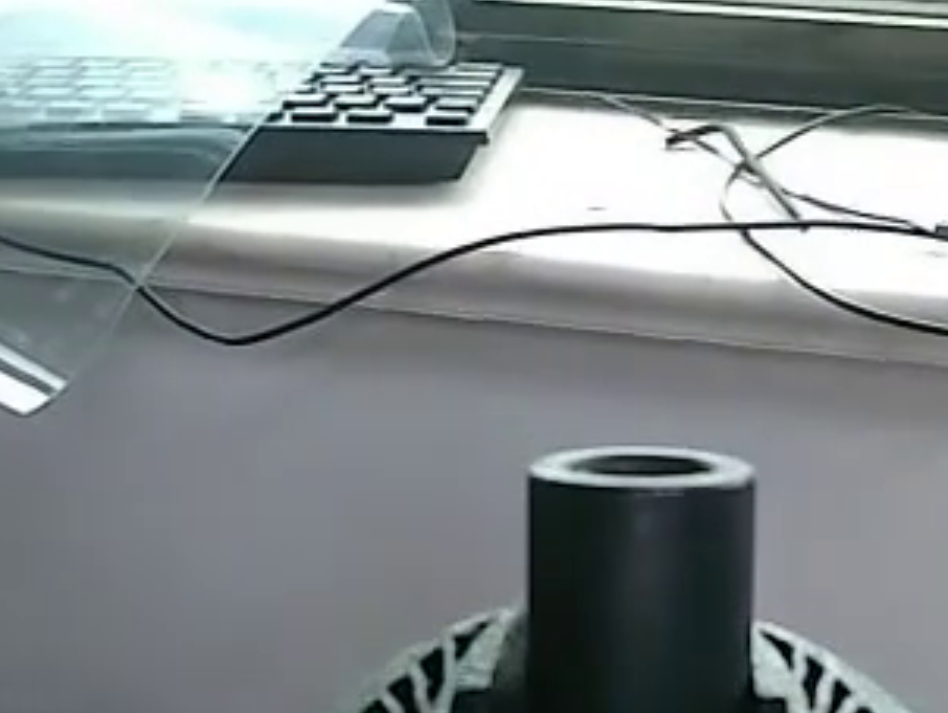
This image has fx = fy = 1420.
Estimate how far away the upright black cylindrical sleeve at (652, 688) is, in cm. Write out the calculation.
Physical size ≈ 2.0 cm
Edge pixels: (530, 686), (753, 690)
Apparent size = √((753 − 530)² + (690 − 686)²) = 223 px
Depth = focal length × physical size ÷ apparent size = 1420 × 2.0 ÷ 223 = 12.7 cm
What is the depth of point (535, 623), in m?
0.128
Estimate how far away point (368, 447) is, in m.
0.556
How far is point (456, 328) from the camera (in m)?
0.525
